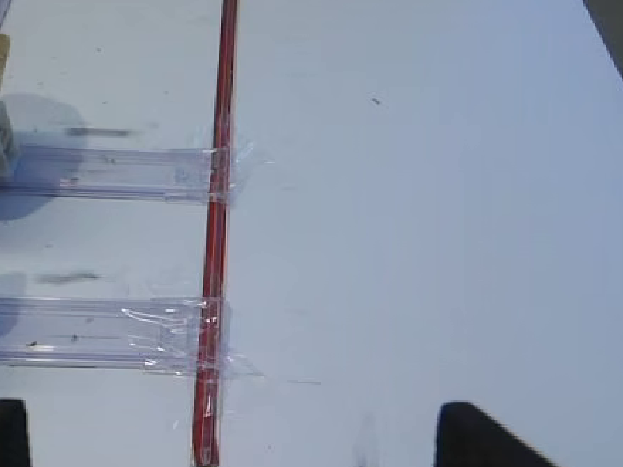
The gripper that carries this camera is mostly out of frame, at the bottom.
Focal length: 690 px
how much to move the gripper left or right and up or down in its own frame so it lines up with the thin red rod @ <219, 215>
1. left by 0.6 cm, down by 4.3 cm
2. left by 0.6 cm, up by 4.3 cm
1. left by 0.6 cm, down by 4.3 cm
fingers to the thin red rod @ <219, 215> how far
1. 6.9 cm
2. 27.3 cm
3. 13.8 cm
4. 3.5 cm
2. 27.3 cm
